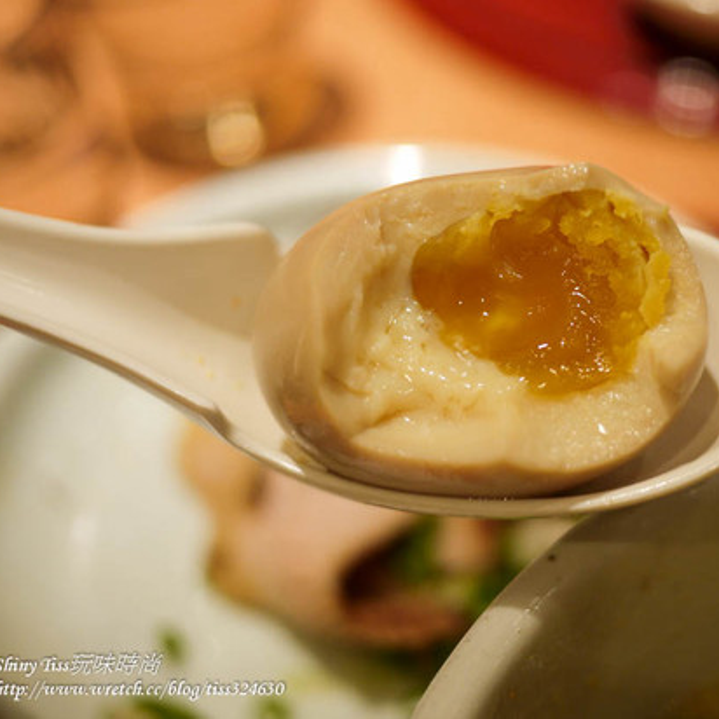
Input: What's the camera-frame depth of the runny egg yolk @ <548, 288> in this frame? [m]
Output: ~0.165 m
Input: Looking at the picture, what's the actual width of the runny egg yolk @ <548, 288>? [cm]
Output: ~2.9 cm
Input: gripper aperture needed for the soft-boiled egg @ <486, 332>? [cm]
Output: ~3.6 cm
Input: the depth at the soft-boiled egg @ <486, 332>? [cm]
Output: ~16.4 cm
